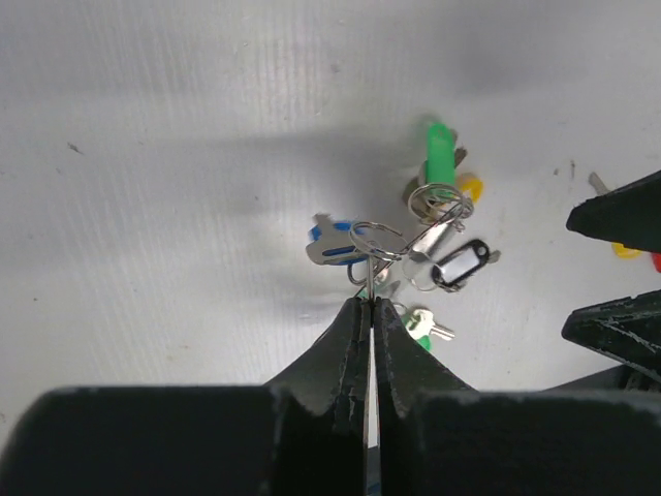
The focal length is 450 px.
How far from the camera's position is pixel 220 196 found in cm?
23.6

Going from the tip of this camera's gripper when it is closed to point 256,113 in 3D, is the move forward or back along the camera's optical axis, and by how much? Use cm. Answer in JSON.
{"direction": "forward", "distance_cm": 7.3}

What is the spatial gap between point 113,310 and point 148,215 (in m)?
0.058

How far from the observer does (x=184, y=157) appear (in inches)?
8.76

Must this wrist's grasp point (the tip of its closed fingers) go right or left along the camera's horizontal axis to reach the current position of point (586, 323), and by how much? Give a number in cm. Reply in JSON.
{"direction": "right", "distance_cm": 6.9}

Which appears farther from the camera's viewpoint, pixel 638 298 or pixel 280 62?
pixel 280 62

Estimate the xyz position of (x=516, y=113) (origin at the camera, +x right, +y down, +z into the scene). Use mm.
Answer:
(113, -82, 262)

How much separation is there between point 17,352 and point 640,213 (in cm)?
30.7

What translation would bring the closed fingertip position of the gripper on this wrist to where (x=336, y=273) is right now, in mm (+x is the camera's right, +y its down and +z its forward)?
(-10, -4, 131)

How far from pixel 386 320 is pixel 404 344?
0.61 inches

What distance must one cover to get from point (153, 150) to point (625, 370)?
0.489 metres

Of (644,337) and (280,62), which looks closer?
(644,337)

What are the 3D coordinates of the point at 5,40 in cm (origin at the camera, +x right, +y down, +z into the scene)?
(-12.4, -7.9, 18.5)

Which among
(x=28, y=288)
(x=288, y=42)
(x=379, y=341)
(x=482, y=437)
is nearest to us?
(x=482, y=437)

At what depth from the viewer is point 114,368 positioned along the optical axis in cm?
26.6

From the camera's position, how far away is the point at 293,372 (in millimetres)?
86

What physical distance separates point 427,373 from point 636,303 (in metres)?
0.087

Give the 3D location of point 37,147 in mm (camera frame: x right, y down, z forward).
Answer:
(-125, -43, 205)

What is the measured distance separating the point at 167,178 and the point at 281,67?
0.076 metres

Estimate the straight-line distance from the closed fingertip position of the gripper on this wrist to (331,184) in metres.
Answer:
0.116

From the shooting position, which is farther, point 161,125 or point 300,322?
point 300,322

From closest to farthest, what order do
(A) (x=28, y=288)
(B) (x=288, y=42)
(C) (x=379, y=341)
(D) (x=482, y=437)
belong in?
(D) (x=482, y=437), (C) (x=379, y=341), (B) (x=288, y=42), (A) (x=28, y=288)

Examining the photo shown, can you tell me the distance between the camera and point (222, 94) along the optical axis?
8.43 inches

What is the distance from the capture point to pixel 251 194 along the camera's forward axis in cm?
24.0

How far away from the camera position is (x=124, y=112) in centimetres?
20.7

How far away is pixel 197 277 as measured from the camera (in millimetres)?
254

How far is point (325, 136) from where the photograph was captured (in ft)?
0.776
